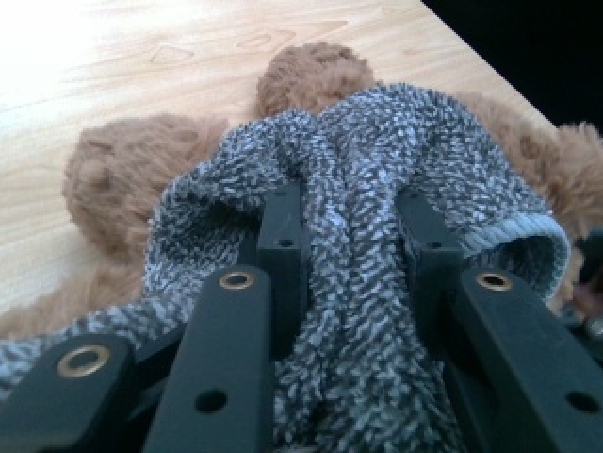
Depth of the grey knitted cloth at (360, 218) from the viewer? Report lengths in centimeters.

9.2 cm

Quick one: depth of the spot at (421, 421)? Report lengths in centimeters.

7.3 cm

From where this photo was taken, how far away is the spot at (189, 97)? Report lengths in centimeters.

25.9 cm

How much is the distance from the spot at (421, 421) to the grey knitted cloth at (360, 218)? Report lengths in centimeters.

4.3 cm

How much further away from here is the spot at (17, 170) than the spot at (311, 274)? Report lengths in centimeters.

10.8 cm

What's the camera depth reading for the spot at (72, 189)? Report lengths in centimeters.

16.5 cm

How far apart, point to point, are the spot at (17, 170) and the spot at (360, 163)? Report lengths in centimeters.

17.5 cm

